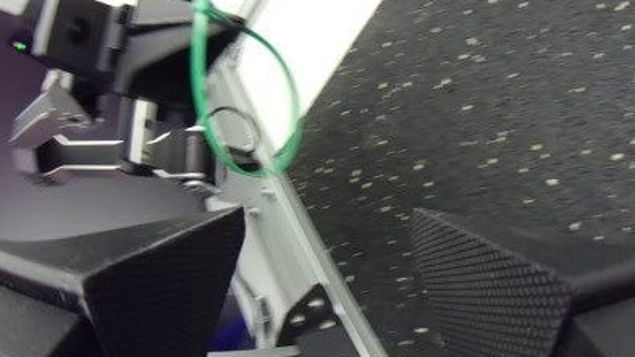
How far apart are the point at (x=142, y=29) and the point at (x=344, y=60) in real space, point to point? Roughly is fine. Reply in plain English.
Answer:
Straight line: 33 centimeters.
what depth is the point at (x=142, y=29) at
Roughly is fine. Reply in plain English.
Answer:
Looks like 18 centimeters.
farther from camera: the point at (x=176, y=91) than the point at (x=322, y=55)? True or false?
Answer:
False
